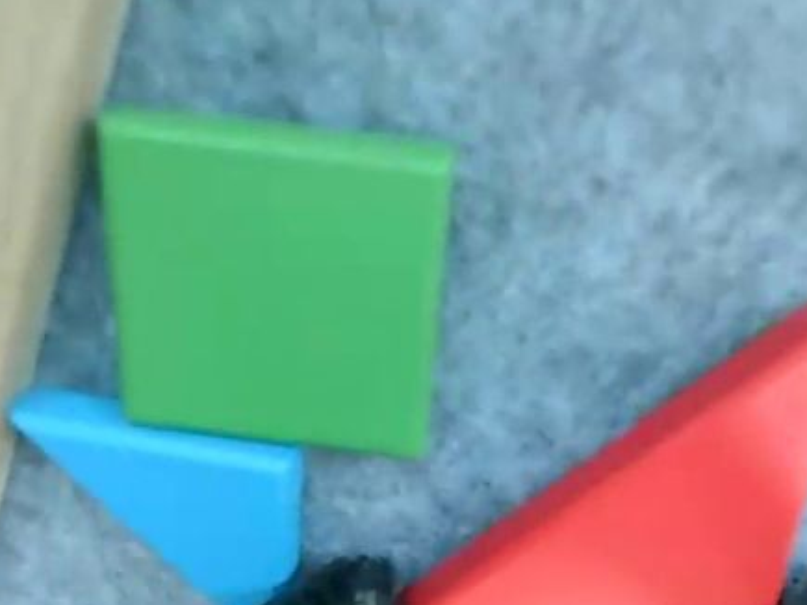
1. Using the light blue triangle as the anchor, which vertical direction in the image is the green square? Answer up or down. Format: JSON
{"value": "up"}
2. Compared with 2 centimeters, is the green square wider? Format: JSON
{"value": true}
